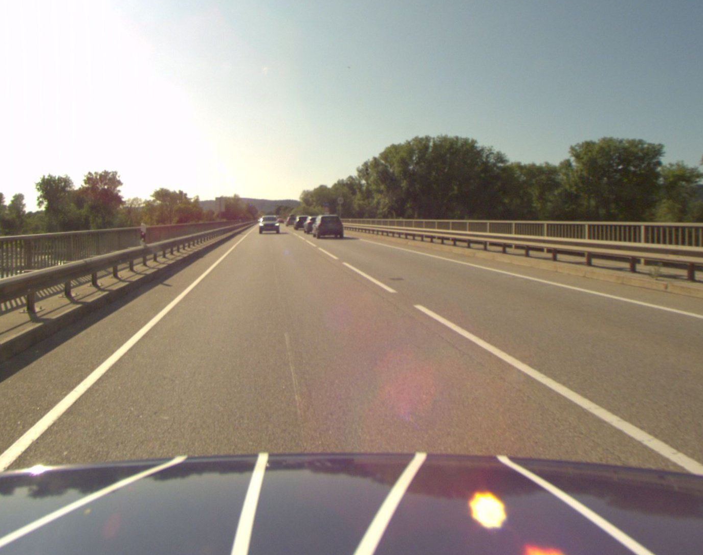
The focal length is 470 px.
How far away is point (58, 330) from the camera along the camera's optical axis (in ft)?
19.6

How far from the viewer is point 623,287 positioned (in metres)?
10.5

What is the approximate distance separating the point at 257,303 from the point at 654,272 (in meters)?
9.04

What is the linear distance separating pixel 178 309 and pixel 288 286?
328 cm

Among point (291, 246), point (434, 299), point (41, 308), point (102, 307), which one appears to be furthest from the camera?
point (291, 246)

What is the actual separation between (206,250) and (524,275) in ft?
46.5

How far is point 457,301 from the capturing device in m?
9.26

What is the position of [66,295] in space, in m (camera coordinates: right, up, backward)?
(-5.01, -0.35, -7.52)

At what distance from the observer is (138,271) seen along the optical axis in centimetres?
1226

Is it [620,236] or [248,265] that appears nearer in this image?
[620,236]

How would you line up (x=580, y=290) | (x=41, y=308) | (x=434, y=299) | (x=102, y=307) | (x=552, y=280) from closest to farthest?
(x=41, y=308)
(x=102, y=307)
(x=434, y=299)
(x=580, y=290)
(x=552, y=280)

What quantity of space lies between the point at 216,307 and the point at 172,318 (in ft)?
3.69

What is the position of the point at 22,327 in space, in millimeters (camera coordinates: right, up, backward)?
(-4652, -741, -5978)

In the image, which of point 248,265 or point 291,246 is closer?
point 248,265

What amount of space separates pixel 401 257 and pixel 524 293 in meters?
8.13

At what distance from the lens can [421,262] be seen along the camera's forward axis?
52.9 feet

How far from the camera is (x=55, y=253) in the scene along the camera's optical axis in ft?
29.9

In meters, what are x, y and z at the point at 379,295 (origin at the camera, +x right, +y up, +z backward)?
(0.47, -0.34, -9.84)

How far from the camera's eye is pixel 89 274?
7840mm

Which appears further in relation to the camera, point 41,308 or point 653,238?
point 653,238

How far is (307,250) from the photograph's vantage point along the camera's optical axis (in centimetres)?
2209

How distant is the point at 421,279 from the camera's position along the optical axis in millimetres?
12210

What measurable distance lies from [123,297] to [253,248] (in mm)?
15400
